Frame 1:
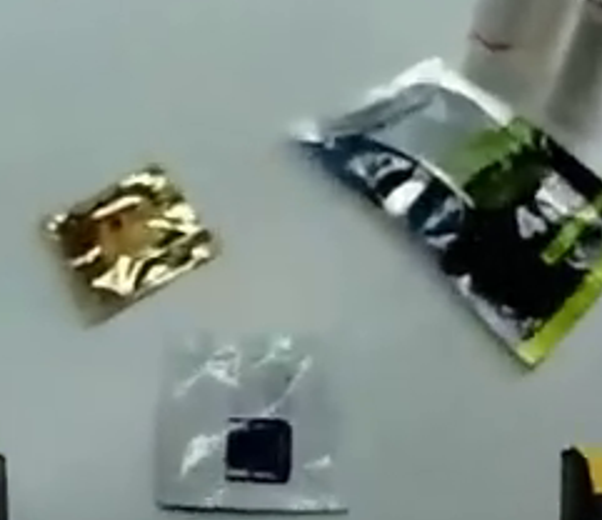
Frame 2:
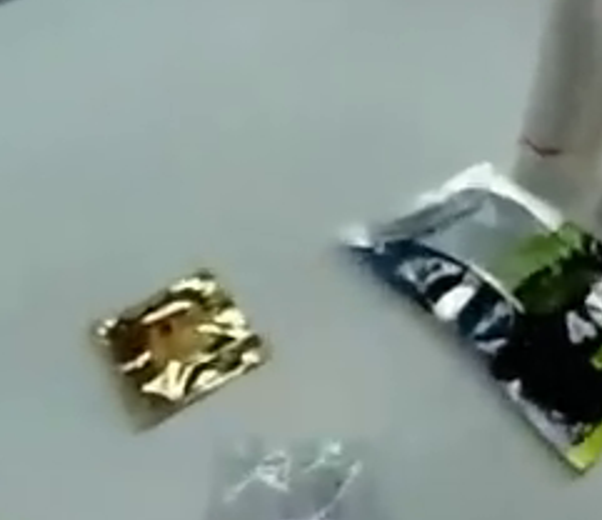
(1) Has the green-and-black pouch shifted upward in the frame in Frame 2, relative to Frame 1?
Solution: no
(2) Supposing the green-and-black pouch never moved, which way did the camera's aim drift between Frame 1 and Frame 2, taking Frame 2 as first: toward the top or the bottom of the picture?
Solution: the bottom
